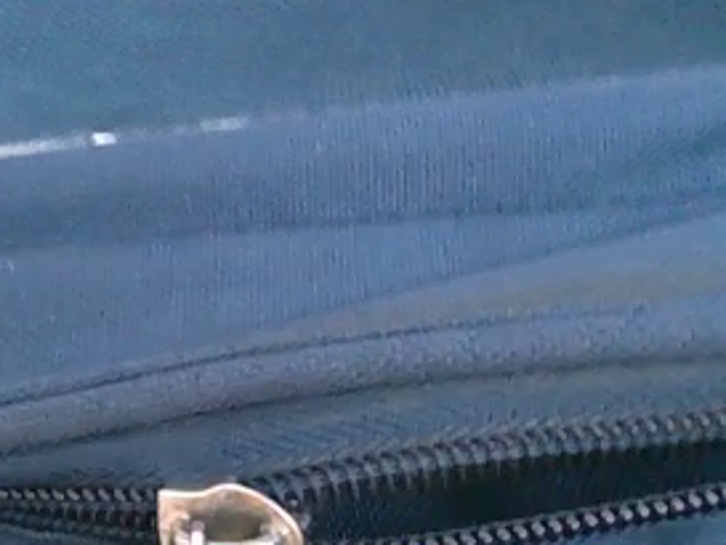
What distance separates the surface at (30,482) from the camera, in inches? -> 4.6 in
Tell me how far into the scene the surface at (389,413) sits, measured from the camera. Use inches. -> 4.7 in
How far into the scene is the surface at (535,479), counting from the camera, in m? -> 0.126 m
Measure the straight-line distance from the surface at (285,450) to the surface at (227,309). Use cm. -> 1.9 cm
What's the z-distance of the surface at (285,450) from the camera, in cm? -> 11.7 cm
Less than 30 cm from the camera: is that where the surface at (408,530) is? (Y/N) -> Y
